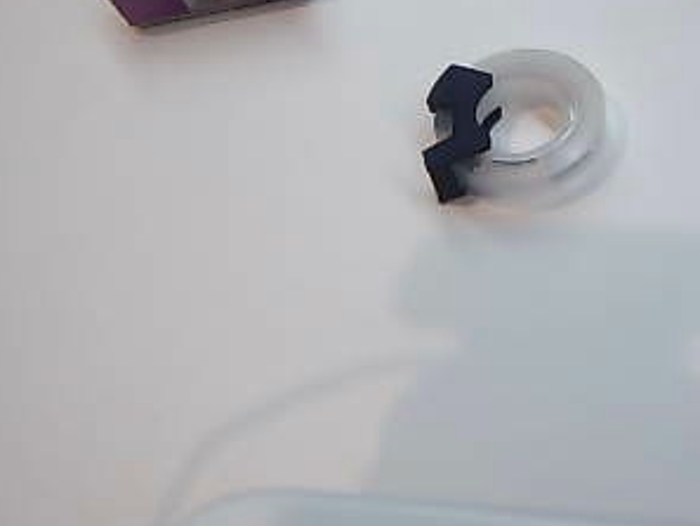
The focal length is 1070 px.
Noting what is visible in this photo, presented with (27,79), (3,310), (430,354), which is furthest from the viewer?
(27,79)

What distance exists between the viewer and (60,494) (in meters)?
0.312

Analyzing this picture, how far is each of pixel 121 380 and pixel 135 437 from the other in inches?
0.80

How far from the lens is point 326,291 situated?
317mm

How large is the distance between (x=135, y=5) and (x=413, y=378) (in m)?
0.188

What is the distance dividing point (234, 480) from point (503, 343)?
8.2 centimetres

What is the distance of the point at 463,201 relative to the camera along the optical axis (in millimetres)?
317

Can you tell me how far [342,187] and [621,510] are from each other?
0.428 ft

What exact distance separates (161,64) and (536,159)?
0.159 metres

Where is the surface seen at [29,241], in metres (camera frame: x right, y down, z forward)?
(-0.111, -0.007, 0.368)

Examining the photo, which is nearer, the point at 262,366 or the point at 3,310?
the point at 262,366

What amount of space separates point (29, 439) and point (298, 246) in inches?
3.94

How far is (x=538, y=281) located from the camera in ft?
0.971

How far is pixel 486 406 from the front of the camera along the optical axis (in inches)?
11.11

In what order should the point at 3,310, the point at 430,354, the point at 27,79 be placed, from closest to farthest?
the point at 430,354, the point at 3,310, the point at 27,79

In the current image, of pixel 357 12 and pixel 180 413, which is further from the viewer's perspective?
pixel 357 12

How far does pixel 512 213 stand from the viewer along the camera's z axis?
0.310 m

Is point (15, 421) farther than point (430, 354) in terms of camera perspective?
Yes

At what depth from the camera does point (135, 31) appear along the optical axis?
40.8cm

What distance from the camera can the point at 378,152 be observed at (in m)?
0.338

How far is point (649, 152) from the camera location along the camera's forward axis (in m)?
0.305

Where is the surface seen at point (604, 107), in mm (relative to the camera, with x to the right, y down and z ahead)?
(73, -45, 307)

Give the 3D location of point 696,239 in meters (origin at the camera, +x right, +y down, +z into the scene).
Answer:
(0.091, -0.006, 0.287)
